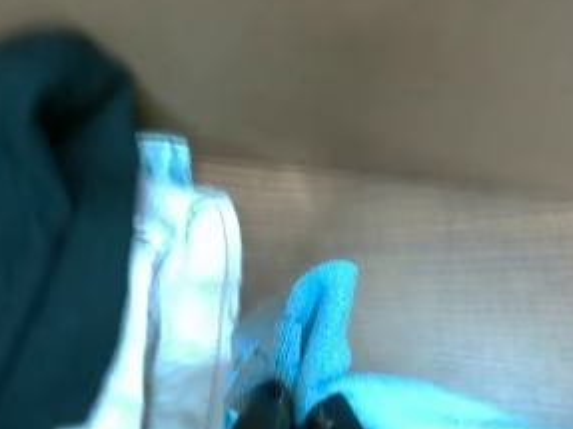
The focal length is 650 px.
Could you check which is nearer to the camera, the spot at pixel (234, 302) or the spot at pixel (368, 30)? The spot at pixel (368, 30).
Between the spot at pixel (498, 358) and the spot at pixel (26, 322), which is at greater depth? The spot at pixel (498, 358).
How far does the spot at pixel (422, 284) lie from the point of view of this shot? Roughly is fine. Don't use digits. Fourteen inches.
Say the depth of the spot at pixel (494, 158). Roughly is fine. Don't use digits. Thirteen inches.
